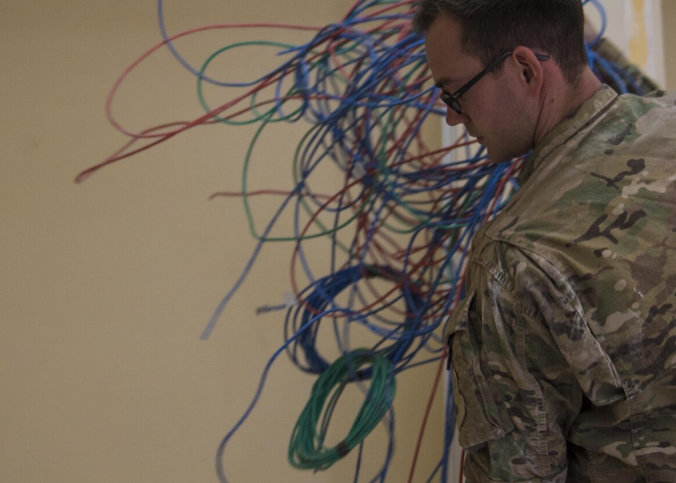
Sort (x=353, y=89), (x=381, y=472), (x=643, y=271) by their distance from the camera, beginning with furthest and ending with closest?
(x=381, y=472) → (x=353, y=89) → (x=643, y=271)

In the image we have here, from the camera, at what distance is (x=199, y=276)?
1941 millimetres

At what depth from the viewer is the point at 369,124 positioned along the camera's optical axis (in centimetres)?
148

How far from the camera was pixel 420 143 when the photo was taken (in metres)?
1.50

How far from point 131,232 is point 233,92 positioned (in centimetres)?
47

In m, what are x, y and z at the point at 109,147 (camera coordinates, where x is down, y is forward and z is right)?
(-0.26, 2.05, -0.63)

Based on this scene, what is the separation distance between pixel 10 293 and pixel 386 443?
1094 millimetres

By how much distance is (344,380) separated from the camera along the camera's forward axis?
4.36 ft

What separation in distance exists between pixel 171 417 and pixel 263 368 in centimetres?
27

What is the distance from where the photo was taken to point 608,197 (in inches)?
31.3

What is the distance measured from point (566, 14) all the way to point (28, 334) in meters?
1.63

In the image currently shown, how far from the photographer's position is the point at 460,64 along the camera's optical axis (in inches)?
34.4

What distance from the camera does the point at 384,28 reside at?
1.39 meters

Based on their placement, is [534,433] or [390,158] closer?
[534,433]

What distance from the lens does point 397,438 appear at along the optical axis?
1.82 metres

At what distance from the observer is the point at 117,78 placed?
2086 millimetres

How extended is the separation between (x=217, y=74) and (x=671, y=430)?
1577 millimetres

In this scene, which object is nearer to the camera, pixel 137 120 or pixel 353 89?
pixel 353 89

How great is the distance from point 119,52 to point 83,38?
0.12m

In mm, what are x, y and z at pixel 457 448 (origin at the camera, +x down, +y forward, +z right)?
(467, 1632, 270)

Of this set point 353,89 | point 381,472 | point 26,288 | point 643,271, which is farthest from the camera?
point 26,288

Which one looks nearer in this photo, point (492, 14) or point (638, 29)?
point (492, 14)

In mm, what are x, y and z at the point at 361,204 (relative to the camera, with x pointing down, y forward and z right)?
(-69, 1410, 44)
